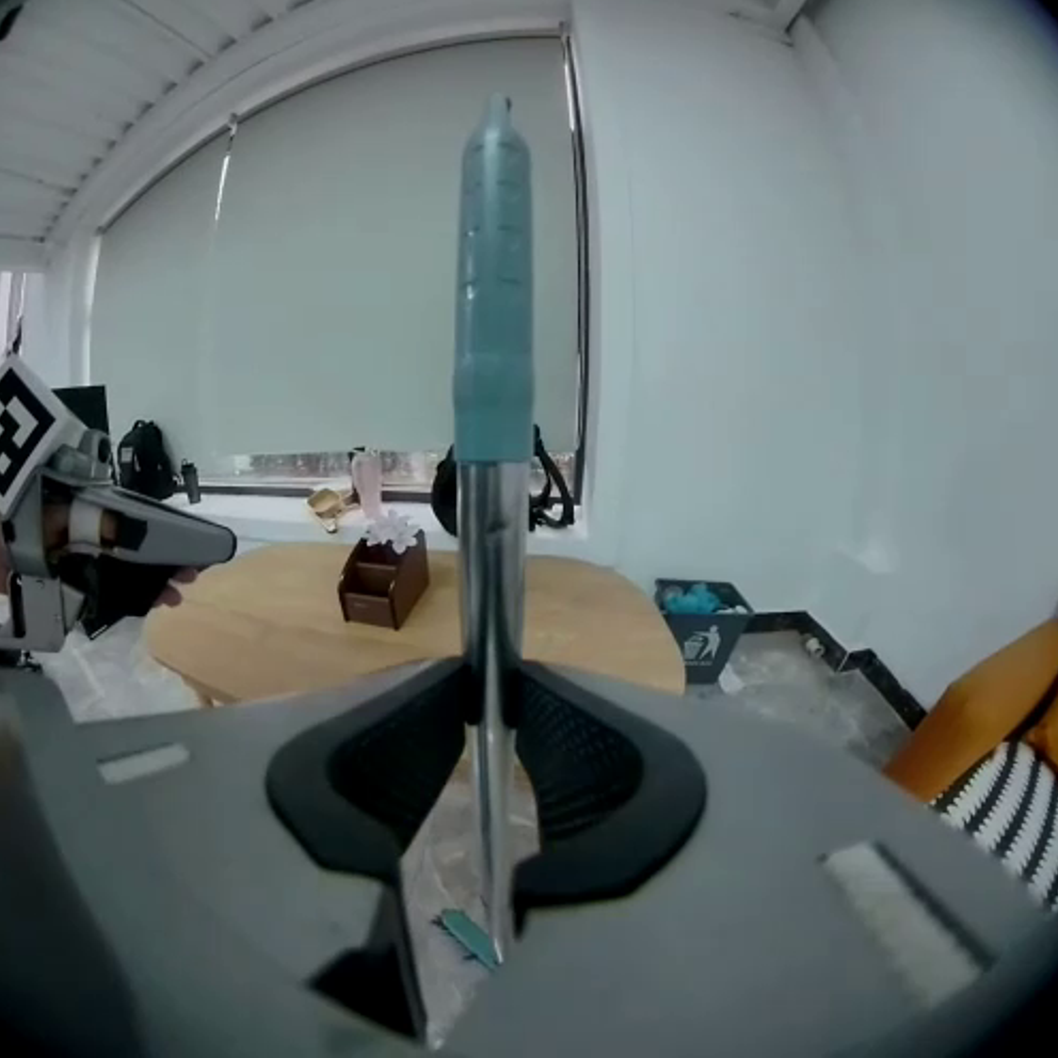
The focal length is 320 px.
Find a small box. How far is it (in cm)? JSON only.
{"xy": [382, 585], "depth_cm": 51.2}
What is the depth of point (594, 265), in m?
0.869
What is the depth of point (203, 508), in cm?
129.4
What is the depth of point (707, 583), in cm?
89.6
